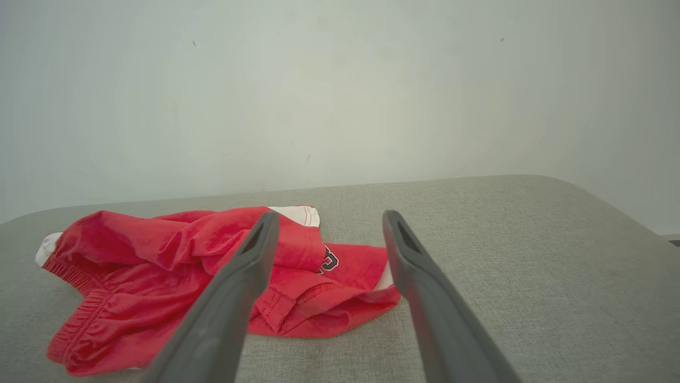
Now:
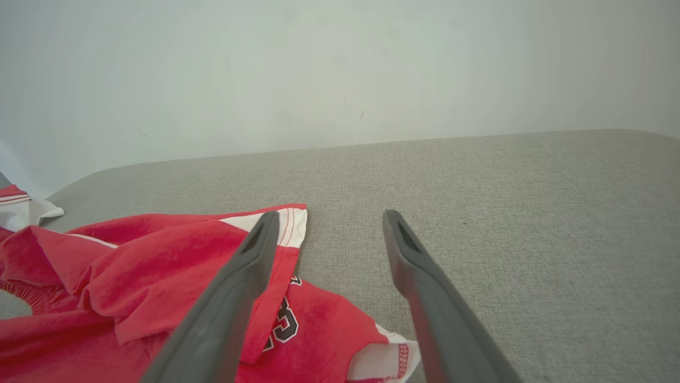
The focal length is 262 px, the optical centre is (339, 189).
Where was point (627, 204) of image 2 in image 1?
[520, 247]
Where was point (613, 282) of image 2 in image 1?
[500, 323]
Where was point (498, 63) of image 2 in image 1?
[425, 116]
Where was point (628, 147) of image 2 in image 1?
[528, 193]
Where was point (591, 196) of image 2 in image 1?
[491, 241]
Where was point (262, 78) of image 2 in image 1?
[209, 122]
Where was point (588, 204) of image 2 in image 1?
[488, 249]
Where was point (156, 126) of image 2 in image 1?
[94, 166]
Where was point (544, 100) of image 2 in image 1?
[466, 148]
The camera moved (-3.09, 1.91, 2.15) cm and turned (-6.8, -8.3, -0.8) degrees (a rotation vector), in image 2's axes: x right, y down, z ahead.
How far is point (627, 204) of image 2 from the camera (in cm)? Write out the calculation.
Match in image 1: (520, 247)
Lens distortion: too large to triangulate
Estimated depth ≈ 20.8 cm
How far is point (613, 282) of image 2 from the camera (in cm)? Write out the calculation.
Match in image 1: (500, 323)
Lens distortion: too large to triangulate
Estimated depth ≈ 15.7 cm
